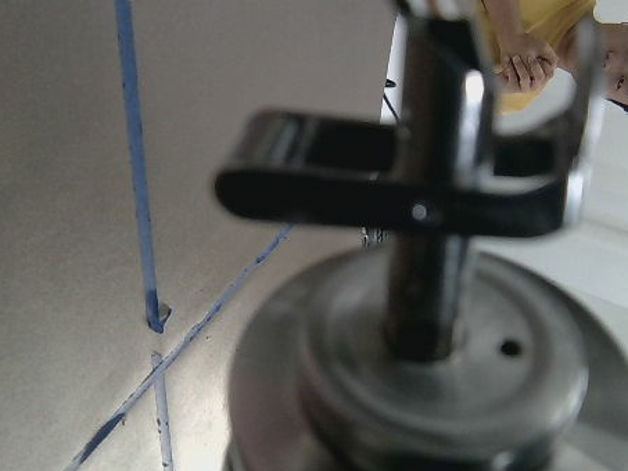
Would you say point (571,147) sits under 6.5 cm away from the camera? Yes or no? no
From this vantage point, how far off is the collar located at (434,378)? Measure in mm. Its depth is about 132 mm.
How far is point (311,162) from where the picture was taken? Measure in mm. Its depth is about 150 mm.
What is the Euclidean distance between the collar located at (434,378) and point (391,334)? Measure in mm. That's roughly 13 mm.
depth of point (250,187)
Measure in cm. Approximately 12.8 cm.
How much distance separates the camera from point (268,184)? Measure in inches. Its depth is about 5.0 in.
